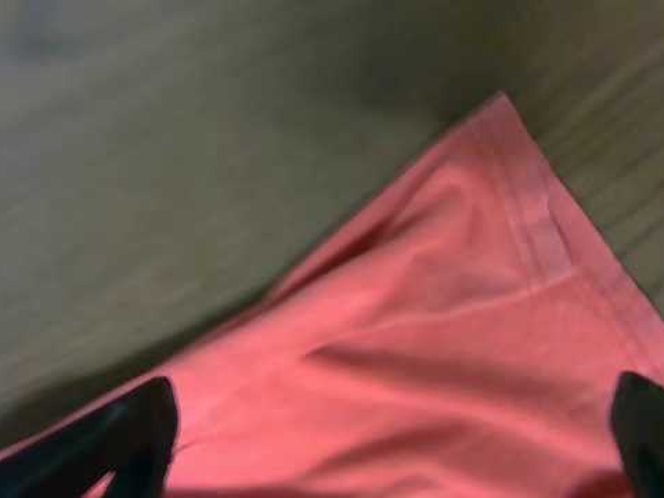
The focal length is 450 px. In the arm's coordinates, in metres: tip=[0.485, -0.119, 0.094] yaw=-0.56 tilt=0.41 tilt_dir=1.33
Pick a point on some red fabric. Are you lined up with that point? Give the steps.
Red fabric: pixel (411, 379)
Spot straight below the gripper: (423, 319)
Offset right in the picture ≈ -0.005 m
Offset up in the picture ≈ -0.027 m
Picture right, in the arm's axes = (cos(yaw), sin(yaw)) = (cos(-0.56), sin(-0.56)) = (0.847, -0.531)
Picture up, in the arm's axes = (-sin(yaw), cos(yaw)) = (0.531, 0.847)
Move = offset right × picture right + offset up × picture up = -0.005 × (0.847, -0.531) + (-0.027) × (0.531, 0.847) = (-0.019, -0.020) m
Target = tip + move = (0.485, -0.119) + (-0.019, -0.020) = (0.466, -0.139) m
Distance to move = √((-0.019)² + (-0.020)²) = 0.028 m
Lined up (within 0.02 m)? 0.028 ≥ 0.02, so no
